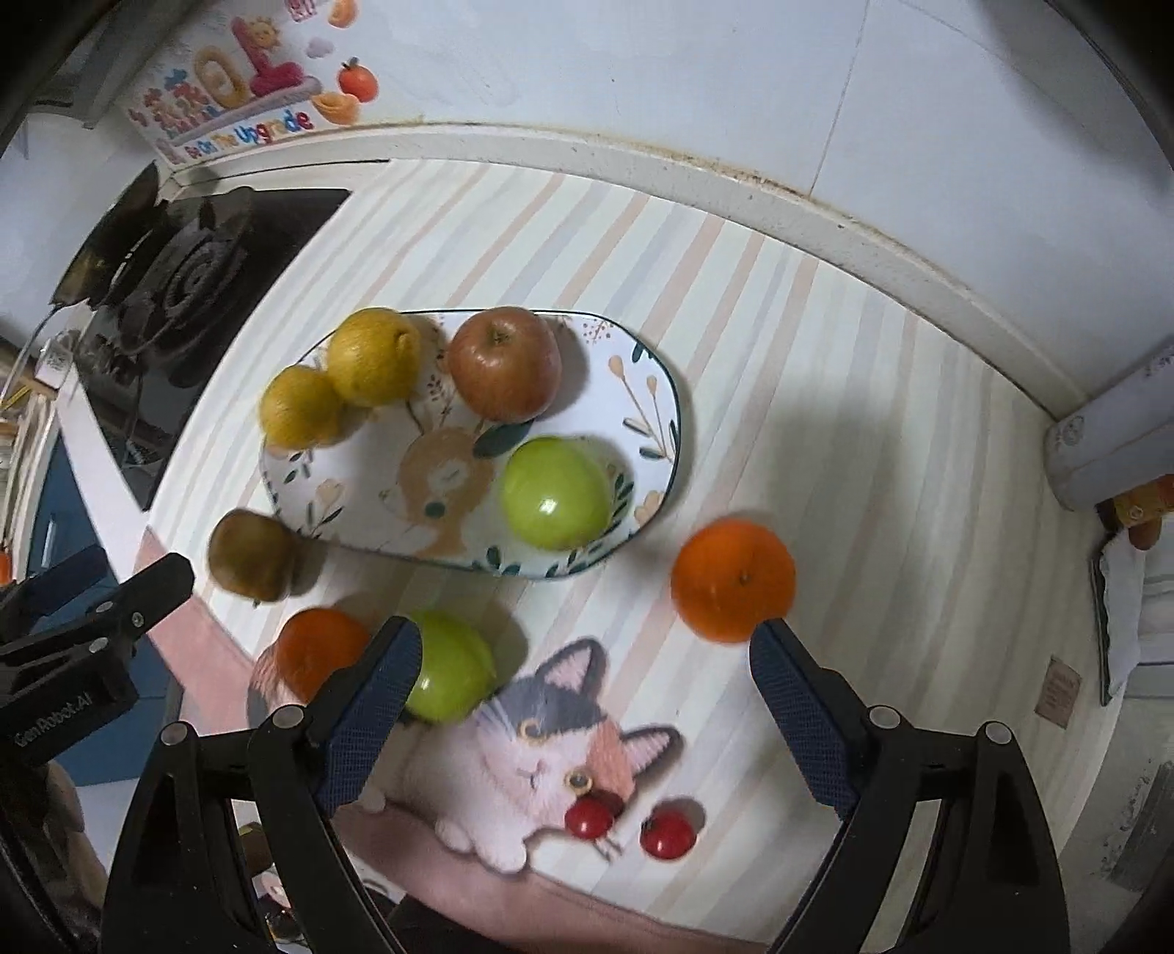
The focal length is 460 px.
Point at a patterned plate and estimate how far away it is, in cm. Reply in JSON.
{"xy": [405, 485], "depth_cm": 26.6}
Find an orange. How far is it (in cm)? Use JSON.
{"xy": [735, 571], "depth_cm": 19.9}
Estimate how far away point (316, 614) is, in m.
0.220
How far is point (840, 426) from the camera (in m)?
0.259
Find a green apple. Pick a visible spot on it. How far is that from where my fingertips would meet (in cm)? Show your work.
Where the fingertips would meet: pixel (587, 624), depth ≈ 12.9 cm
Green apple: pixel (556, 492), depth ≈ 20.5 cm
Ahead = object depth - fingertip depth = 20.5 - 12.9 = 7.6 cm
Right of the fingertips ≈ -1.3 cm
Down from the fingertips ≈ -4.0 cm
Straight-line distance = sqrt(ahead^2 + right^2 + down^2) = sqrt(7.6^2 + (-1.3)^2 + (-4.0)^2) = 8.7 cm
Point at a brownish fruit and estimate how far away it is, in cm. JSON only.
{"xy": [250, 548], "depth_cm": 21.9}
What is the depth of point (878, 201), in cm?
22.0
